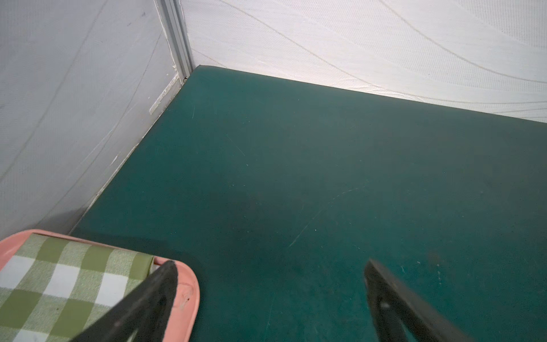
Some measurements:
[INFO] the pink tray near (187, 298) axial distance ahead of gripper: 0.045m.
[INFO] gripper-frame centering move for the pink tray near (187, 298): 0.079m to the left, then 0.095m down.
